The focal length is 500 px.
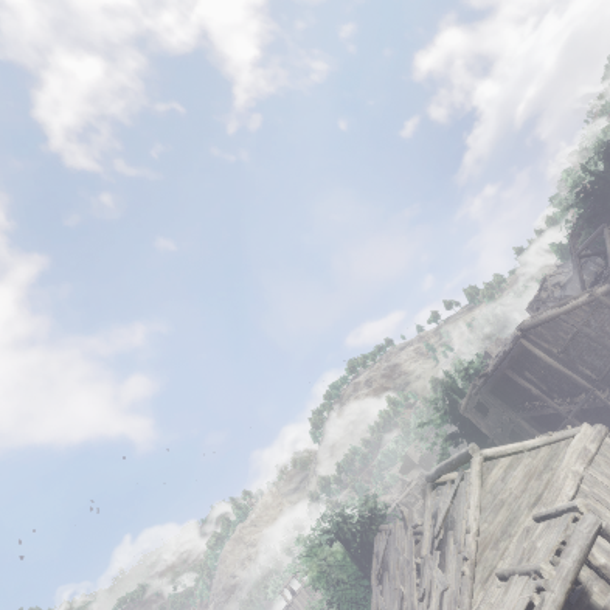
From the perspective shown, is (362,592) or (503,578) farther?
(362,592)

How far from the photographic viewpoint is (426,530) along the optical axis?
19479mm

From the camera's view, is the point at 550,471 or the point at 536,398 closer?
the point at 550,471

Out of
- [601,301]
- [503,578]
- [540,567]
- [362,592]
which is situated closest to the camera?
[540,567]

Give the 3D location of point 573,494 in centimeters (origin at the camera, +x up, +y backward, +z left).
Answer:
(-644, -1668, -931)

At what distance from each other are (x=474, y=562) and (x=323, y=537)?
2178 cm

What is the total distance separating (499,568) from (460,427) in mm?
27294

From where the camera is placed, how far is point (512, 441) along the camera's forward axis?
32997mm

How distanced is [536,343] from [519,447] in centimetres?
1835

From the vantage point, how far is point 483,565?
15483 millimetres

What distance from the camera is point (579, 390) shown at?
32.1m

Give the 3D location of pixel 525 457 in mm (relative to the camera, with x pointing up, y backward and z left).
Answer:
(-5364, -17435, -7982)

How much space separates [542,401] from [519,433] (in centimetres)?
580

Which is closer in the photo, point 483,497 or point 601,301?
point 483,497

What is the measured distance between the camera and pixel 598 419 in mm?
31502

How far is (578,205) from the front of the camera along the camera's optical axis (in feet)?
159

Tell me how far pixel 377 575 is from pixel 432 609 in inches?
423

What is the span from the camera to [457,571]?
1555cm

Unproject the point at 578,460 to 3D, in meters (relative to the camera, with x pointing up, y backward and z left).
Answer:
(-5.55, -17.41, -9.96)

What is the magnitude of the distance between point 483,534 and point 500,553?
2.32 ft

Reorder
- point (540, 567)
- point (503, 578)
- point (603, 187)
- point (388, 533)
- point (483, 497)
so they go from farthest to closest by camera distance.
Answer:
point (603, 187) → point (388, 533) → point (483, 497) → point (503, 578) → point (540, 567)

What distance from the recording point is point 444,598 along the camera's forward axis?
1586 centimetres

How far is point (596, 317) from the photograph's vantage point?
3104cm
